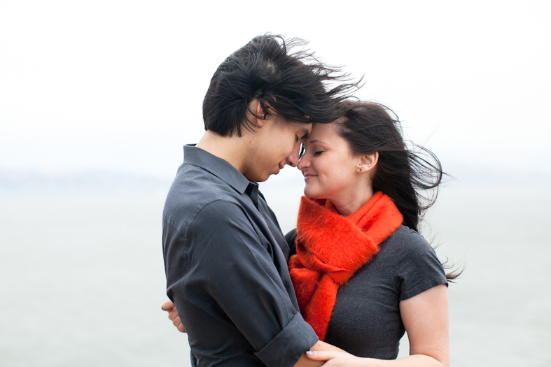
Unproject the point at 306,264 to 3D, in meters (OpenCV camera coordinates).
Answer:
(0.11, 0.29, 1.62)

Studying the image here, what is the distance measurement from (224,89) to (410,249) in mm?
768

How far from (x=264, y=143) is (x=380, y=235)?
0.50 meters

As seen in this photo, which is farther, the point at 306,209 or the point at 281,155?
the point at 306,209

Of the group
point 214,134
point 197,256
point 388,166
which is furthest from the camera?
point 388,166

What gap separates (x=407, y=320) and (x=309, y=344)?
0.43 meters

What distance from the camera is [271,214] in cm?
172

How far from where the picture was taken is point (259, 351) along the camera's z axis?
1117 millimetres

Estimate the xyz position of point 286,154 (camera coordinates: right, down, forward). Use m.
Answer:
(0.03, -0.09, 1.45)

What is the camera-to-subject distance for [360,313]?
4.69 feet

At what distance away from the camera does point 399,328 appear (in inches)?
58.9

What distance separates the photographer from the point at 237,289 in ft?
3.54

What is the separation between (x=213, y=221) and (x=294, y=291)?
520mm

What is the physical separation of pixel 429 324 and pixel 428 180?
1.93 feet

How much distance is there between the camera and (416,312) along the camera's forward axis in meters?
1.40

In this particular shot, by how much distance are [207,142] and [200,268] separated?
441 millimetres

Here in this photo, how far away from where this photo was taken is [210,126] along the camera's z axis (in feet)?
4.55

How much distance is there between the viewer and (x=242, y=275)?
1077 mm

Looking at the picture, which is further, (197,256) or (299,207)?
(299,207)

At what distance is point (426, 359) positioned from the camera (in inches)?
54.5

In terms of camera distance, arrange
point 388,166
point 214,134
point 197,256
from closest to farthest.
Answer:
point 197,256
point 214,134
point 388,166

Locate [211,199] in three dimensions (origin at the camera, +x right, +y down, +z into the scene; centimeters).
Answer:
(-16, 4, 112)
